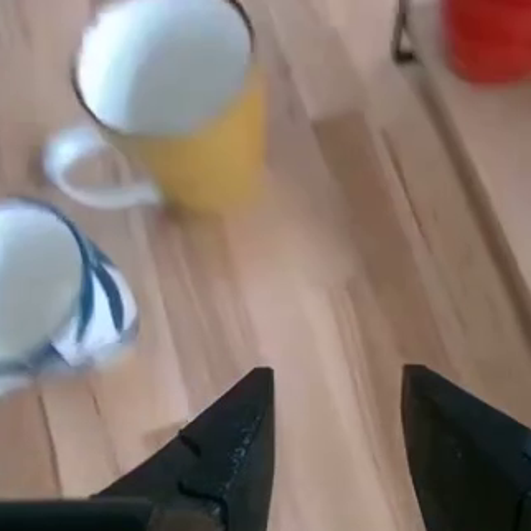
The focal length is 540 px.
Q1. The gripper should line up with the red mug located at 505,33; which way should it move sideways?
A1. right

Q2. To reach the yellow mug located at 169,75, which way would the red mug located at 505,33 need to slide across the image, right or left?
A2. left

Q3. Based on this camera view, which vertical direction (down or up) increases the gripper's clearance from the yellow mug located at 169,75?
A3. down

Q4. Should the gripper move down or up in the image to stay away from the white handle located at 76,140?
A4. down

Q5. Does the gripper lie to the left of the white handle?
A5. no

